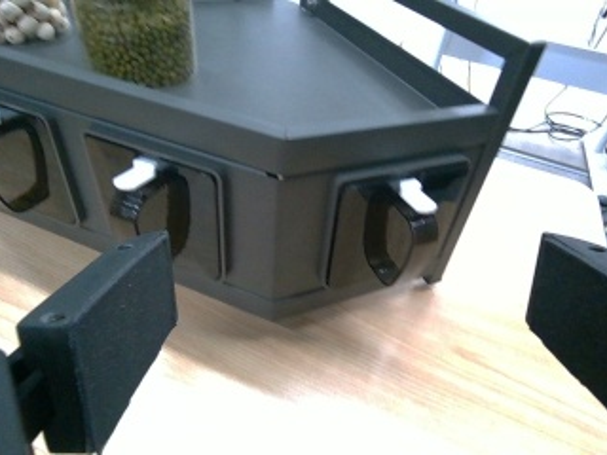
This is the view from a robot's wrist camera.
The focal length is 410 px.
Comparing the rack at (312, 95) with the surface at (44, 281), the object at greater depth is the surface at (44, 281).
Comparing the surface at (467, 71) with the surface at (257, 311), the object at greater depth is the surface at (467, 71).
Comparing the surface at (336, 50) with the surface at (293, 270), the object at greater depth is the surface at (336, 50).
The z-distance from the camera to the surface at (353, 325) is 289 mm.
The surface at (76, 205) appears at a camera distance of 262 mm.
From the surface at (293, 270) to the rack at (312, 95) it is 109 mm.
